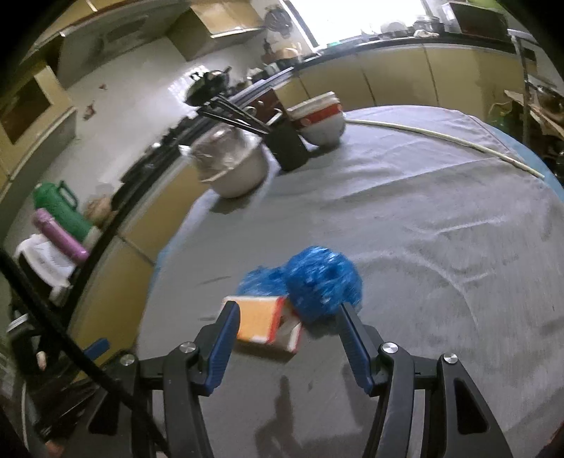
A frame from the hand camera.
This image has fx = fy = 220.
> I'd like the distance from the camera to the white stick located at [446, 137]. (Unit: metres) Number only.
0.283
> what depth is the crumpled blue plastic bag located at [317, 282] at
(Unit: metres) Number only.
0.181
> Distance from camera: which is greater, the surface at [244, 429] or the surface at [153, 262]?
surface at [153, 262]
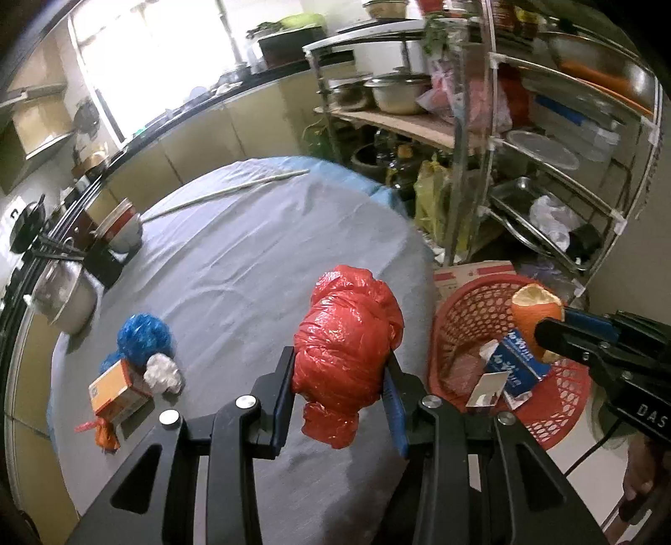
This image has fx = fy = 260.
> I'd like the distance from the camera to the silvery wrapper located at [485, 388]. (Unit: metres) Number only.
0.282
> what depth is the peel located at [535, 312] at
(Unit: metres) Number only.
0.124
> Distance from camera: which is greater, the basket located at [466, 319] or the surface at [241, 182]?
surface at [241, 182]
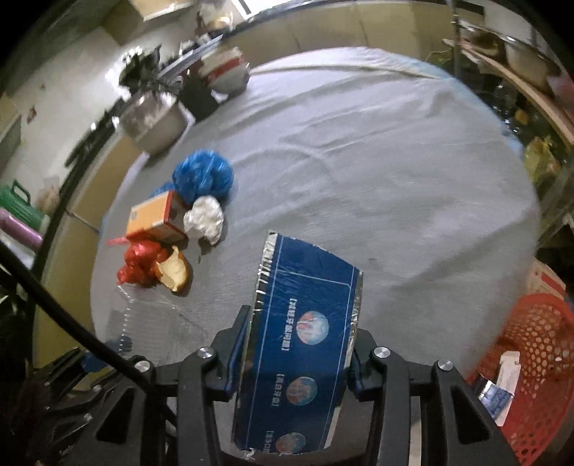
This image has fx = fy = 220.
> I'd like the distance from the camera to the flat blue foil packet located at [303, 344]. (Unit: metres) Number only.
0.081
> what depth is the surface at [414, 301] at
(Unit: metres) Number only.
0.128
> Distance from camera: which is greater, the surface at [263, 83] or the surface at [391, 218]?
surface at [263, 83]
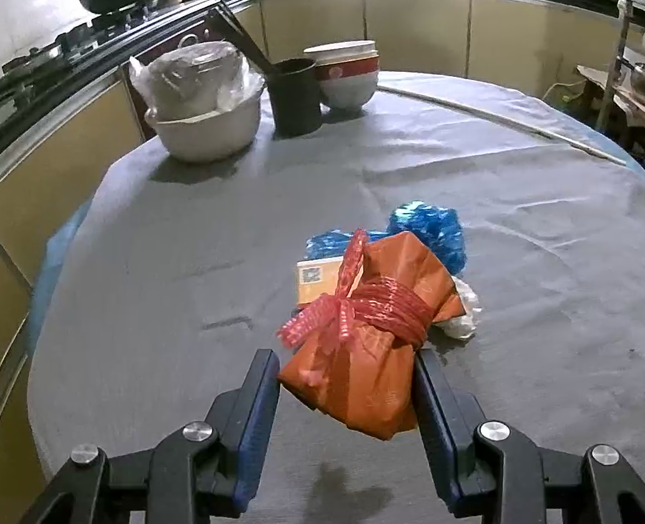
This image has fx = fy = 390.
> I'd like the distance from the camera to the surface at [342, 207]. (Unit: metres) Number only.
0.417
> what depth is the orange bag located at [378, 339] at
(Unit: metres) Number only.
0.111
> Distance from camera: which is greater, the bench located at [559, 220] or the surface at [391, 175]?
surface at [391, 175]
